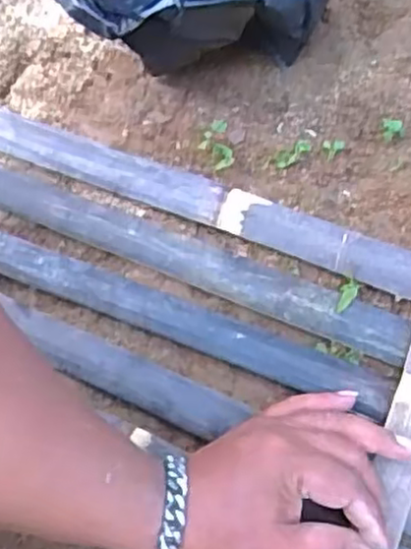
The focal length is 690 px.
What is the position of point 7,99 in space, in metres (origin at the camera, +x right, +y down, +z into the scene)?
(-0.164, -0.146, 0.568)

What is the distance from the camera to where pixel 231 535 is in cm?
36.4

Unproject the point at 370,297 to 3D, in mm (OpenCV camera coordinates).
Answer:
(117, 16, 484)

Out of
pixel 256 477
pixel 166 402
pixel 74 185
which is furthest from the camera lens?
pixel 74 185

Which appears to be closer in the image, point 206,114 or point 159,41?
point 159,41

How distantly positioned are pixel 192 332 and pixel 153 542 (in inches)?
5.70

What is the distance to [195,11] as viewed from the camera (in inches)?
17.61

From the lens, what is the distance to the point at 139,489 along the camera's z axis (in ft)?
1.183

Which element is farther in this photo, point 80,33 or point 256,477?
point 80,33

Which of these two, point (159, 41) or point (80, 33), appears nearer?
point (159, 41)

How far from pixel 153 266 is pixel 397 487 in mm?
218

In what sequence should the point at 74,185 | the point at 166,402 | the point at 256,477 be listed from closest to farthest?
the point at 256,477, the point at 166,402, the point at 74,185

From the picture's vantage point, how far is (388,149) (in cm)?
52.4

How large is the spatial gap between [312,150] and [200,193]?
0.099 metres

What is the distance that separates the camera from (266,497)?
36.3 centimetres

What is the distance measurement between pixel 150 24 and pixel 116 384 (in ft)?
0.795

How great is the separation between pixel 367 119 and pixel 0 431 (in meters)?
0.366

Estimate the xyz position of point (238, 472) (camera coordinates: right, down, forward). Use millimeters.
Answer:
(18, 104, 369)

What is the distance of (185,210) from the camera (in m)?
0.506

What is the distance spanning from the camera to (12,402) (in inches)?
12.34

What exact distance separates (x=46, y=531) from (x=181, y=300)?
0.606 ft

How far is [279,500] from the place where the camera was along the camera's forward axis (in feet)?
1.189

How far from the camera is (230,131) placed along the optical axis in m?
0.541
